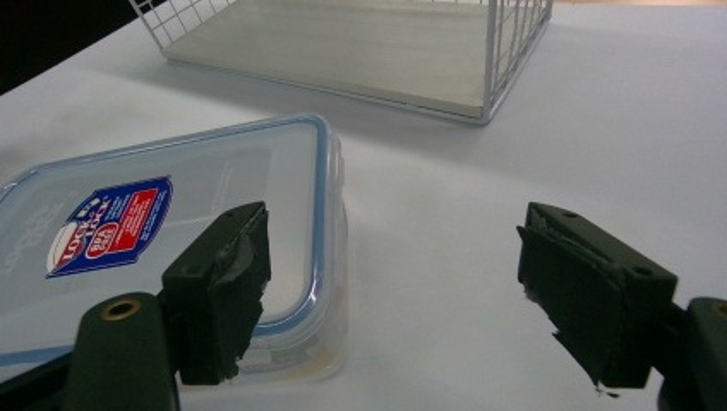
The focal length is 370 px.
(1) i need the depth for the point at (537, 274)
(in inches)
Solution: roughly 3.6 inches
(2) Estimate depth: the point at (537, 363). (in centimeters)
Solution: roughly 17.3 centimeters
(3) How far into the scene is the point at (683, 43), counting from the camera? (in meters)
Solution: roughly 0.302 meters
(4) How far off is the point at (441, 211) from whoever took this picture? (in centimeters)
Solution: roughly 23.7 centimeters
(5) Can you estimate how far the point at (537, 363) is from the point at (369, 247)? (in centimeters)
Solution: roughly 10.7 centimeters
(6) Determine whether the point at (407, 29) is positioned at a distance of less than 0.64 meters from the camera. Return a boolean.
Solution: true
